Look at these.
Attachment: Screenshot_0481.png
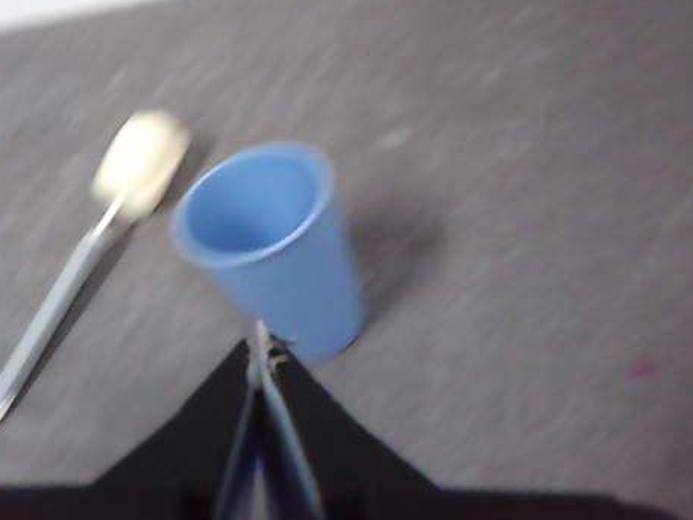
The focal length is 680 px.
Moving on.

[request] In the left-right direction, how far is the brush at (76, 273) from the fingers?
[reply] The side-to-side move that centers the gripper on the brush at (76, 273) is 13.6 cm left.
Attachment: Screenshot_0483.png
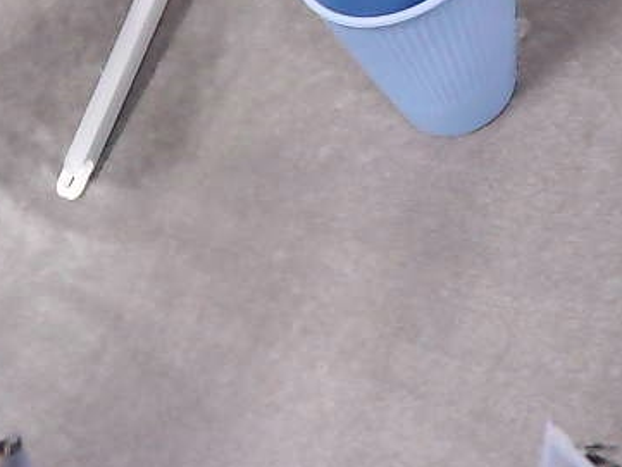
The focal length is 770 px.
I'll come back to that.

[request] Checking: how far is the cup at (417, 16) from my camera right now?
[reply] The image puts the cup at (417, 16) at a depth of 27.0 cm.
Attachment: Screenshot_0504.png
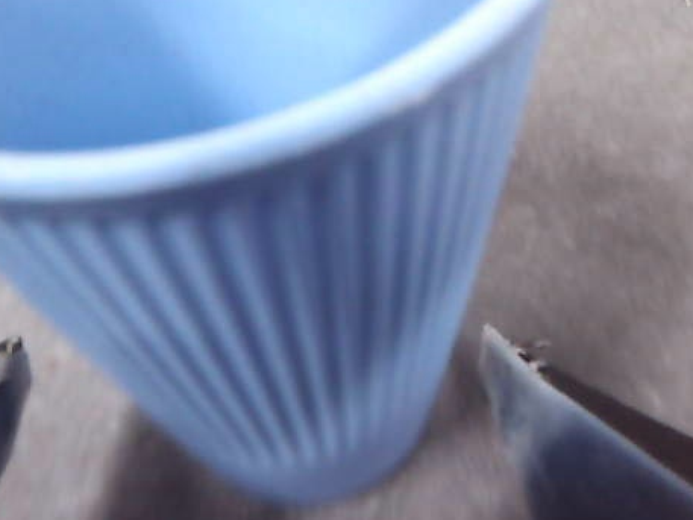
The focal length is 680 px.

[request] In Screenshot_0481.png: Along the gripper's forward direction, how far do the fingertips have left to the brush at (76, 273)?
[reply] The along-axis distance from the fingertips to the brush at (76, 273) works out to 34.5 cm.
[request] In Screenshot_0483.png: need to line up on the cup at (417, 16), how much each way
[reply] In the plane at right angles to the fingers, the tool must move to align with the cup at (417, 16) by 4.4 cm right and 6.9 cm up.
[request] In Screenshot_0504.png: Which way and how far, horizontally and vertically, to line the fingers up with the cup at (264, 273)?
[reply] Getting the TCP in line with the cup at (264, 273) takes 0.0 cm right and 4.5 cm up.
